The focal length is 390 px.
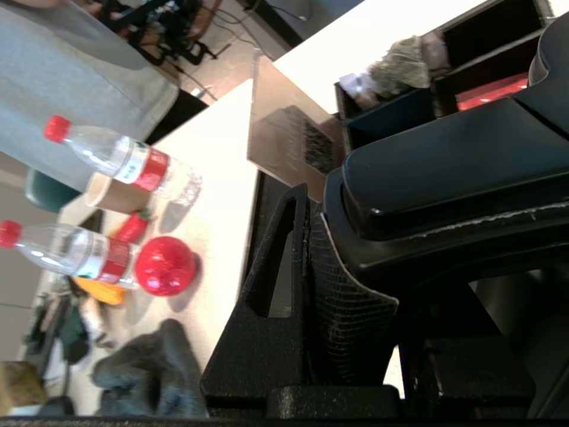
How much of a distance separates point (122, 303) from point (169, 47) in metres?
0.821

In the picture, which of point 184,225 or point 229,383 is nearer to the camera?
point 229,383

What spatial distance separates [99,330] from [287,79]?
0.506 metres

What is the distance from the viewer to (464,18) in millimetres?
266

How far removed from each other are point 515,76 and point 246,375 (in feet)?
0.975

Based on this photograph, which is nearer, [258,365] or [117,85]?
[258,365]

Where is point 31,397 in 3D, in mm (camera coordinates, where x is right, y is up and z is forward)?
(-437, -320, 692)

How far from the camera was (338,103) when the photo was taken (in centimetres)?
33.6

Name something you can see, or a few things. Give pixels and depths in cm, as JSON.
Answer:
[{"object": "red ball", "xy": [164, 266], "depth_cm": 50.1}]

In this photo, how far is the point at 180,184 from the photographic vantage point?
0.594 m

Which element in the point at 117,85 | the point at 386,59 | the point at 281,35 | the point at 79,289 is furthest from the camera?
the point at 281,35

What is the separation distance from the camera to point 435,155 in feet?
0.243

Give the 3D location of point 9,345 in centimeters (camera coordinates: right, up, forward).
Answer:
(-113.4, -54.7, 166.1)

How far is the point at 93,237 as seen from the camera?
0.535 meters

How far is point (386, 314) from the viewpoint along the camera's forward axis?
0.074 m

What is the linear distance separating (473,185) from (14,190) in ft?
7.761

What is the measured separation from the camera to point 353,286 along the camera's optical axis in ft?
0.237

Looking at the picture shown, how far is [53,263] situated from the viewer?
0.505 m
